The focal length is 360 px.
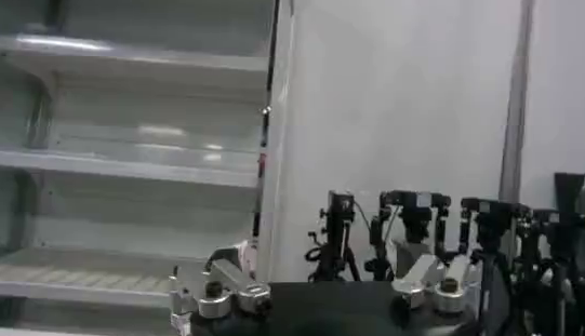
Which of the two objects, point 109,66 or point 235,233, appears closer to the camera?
point 109,66

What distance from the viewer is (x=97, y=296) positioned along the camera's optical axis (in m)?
1.024

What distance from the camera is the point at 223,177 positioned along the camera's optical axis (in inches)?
40.46

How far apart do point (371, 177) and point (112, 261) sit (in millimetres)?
1074

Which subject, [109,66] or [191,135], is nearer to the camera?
[109,66]

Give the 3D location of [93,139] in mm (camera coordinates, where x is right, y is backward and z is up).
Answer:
(-780, -1444, 110)

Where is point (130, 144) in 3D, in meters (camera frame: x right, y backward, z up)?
(-0.636, -1.441, 0.093)

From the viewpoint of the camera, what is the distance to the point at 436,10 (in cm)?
161.2

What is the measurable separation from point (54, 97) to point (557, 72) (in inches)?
85.82

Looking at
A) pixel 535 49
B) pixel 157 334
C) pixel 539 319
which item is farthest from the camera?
pixel 535 49

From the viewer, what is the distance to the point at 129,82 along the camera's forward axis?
143.4cm

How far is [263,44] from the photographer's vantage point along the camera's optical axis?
4.792 ft

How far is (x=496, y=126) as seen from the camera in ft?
5.293

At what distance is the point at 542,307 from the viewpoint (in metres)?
1.071

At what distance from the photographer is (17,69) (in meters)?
1.316

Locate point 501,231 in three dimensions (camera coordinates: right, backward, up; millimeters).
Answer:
(689, -1135, -210)

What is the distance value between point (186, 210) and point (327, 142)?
65.1 cm

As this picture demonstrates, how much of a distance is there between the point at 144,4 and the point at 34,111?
23.27 inches

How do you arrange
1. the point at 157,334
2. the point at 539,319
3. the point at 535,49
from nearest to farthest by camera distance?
the point at 539,319 → the point at 157,334 → the point at 535,49

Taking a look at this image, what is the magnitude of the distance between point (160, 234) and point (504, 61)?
1681 millimetres

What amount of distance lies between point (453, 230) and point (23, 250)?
169.0 centimetres

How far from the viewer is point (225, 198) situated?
1.398 m
